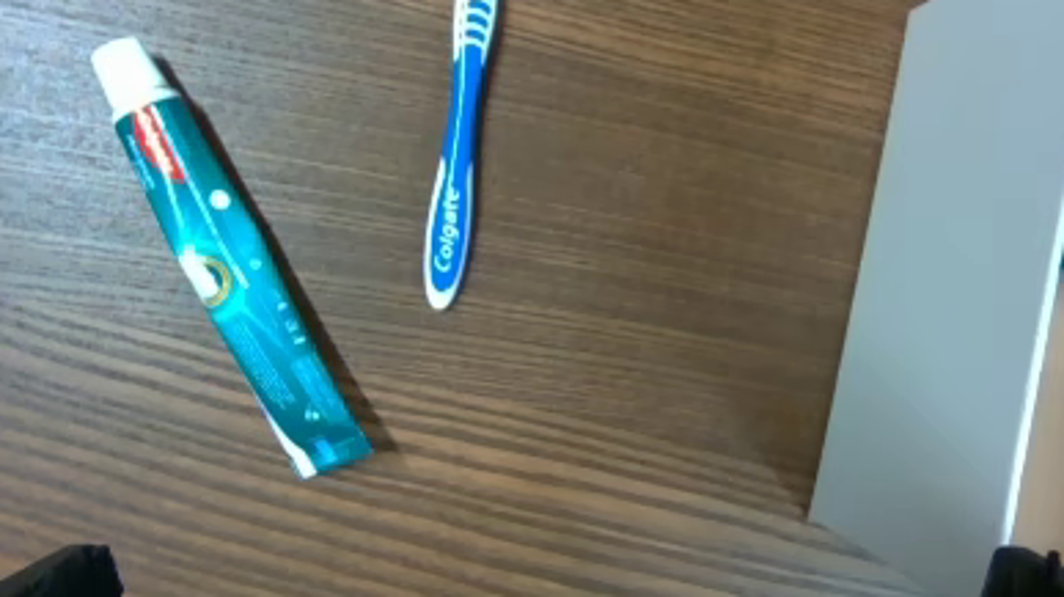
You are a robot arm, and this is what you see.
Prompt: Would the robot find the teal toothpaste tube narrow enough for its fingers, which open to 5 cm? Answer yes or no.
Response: Yes

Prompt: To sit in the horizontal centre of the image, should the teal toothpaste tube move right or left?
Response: right

